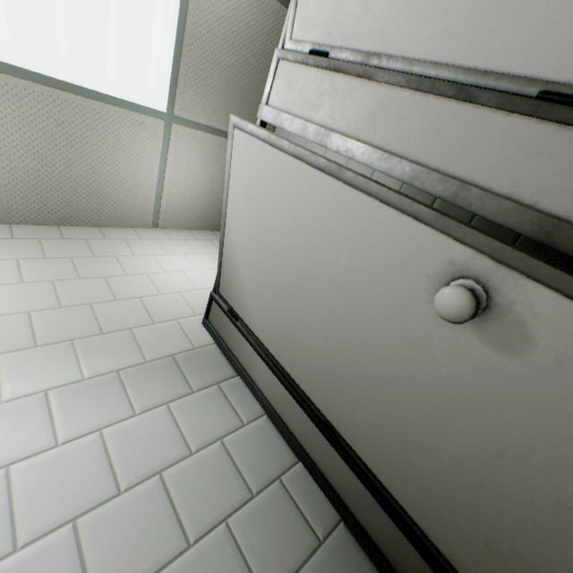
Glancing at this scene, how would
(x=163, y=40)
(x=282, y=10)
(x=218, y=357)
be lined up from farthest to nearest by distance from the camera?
(x=282, y=10) > (x=163, y=40) > (x=218, y=357)

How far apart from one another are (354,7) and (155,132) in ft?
5.86

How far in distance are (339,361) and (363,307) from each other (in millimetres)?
228

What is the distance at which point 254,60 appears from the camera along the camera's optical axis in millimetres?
2264

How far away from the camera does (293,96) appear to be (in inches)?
39.9

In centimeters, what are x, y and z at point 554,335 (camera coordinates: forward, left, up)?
(50, -47, -9)

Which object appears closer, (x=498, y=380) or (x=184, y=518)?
(x=498, y=380)

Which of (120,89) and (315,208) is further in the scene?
(120,89)

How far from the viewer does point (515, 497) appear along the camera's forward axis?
620 millimetres

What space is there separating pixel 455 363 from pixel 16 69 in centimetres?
245

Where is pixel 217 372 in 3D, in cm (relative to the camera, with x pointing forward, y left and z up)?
(147, 36, -44)

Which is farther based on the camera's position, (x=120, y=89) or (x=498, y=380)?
(x=120, y=89)

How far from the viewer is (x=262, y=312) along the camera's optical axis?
48.2 inches

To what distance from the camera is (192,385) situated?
1.36m

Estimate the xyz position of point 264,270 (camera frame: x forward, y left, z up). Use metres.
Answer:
(1.13, 0.09, 0.06)

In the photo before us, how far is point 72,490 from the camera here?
901 mm

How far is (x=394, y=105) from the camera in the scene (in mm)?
772

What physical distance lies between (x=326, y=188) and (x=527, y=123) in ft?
1.45

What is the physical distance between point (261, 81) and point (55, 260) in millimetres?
2070

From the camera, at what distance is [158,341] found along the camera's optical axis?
151 centimetres

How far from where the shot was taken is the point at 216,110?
2299mm

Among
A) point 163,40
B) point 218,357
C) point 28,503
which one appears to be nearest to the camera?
point 28,503

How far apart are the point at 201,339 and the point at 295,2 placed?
59.2 inches
